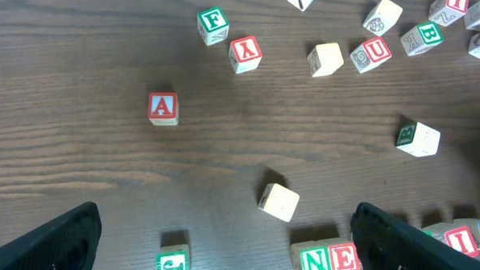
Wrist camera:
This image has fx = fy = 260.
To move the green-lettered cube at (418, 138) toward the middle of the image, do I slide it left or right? Left.
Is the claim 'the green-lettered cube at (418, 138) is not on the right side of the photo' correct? No.
